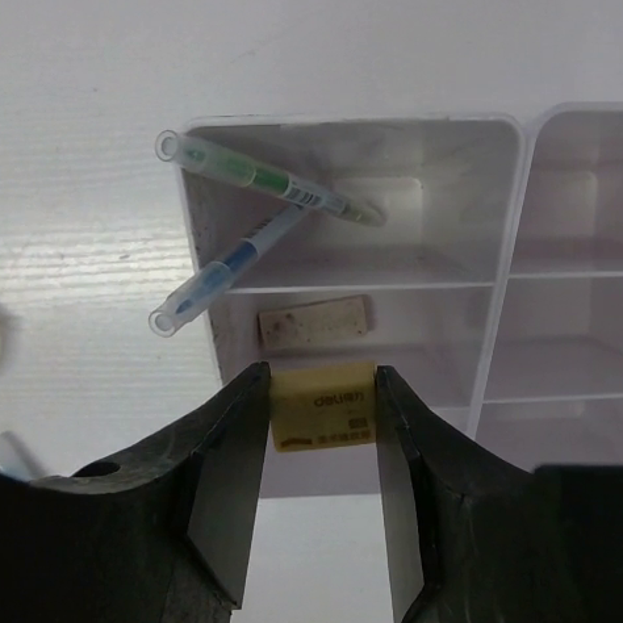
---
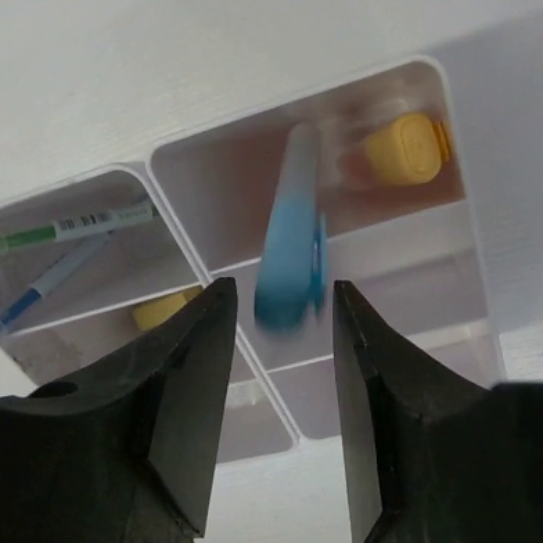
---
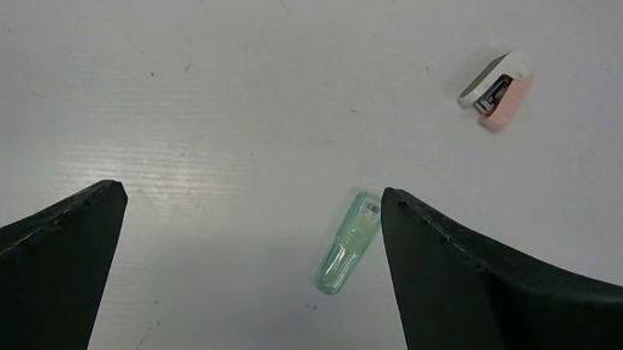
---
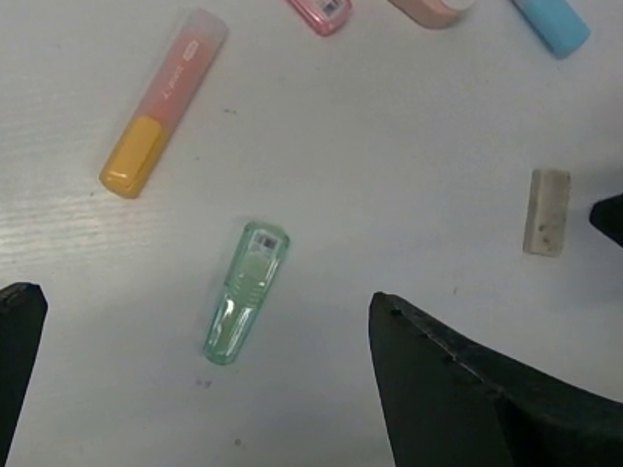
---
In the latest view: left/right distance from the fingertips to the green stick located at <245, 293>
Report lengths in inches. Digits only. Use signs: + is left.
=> -0.6
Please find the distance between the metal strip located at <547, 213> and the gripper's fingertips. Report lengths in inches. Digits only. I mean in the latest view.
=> 12.2
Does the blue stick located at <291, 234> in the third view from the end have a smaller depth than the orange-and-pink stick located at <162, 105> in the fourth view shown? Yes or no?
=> Yes
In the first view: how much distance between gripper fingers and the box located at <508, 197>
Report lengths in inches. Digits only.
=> 2.9
